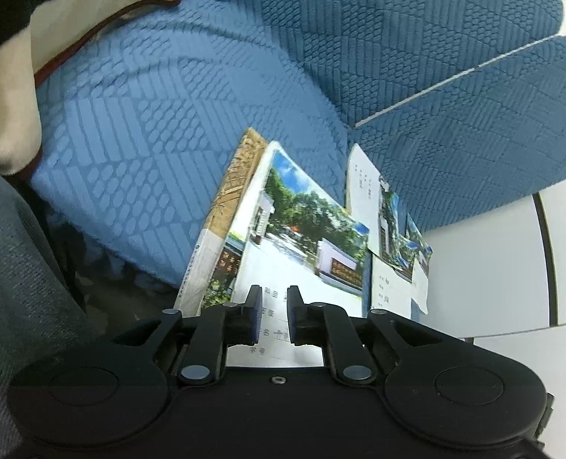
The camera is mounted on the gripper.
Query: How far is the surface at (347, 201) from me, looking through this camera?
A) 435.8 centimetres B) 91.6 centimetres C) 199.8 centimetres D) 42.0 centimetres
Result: D)
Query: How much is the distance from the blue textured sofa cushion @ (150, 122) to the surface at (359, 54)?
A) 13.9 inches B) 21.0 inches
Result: A)
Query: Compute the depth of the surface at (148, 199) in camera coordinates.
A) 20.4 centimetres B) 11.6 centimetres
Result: A)
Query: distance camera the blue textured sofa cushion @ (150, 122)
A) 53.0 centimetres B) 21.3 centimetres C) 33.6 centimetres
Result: B)
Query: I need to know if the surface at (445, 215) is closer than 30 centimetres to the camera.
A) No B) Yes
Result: A)
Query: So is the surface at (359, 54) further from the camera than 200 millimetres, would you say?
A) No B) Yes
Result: B)
